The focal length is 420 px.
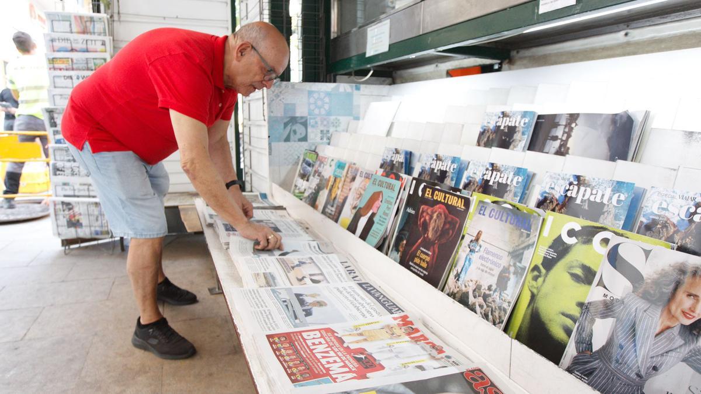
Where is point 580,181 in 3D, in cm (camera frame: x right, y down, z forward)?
(56, -4, 102)

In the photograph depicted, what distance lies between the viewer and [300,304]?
3.70 feet

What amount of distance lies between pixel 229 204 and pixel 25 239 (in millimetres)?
3206

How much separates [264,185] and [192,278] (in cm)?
80

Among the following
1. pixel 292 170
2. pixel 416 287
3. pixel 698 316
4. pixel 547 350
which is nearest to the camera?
pixel 698 316

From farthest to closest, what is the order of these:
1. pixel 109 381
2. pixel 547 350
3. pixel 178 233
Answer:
pixel 178 233 > pixel 109 381 > pixel 547 350

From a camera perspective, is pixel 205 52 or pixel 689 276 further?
pixel 205 52

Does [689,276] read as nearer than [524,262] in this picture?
Yes

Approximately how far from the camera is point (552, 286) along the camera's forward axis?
0.92 m

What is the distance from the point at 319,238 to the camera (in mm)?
1770

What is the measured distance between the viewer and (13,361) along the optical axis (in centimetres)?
184

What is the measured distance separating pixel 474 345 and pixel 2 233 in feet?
14.7

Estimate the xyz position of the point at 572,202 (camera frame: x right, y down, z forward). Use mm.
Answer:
(541, 13, 1031)

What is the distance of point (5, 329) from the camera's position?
211 centimetres

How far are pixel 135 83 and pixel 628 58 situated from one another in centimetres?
159

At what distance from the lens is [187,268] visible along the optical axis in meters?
3.03

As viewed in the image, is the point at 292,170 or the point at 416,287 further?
the point at 292,170

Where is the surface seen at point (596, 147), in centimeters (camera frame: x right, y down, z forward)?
(63, -13, 109)

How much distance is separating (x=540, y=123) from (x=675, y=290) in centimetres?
66

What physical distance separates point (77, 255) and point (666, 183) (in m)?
3.68

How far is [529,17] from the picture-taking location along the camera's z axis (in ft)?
3.68

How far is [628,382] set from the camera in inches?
29.4

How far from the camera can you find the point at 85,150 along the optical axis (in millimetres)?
1643
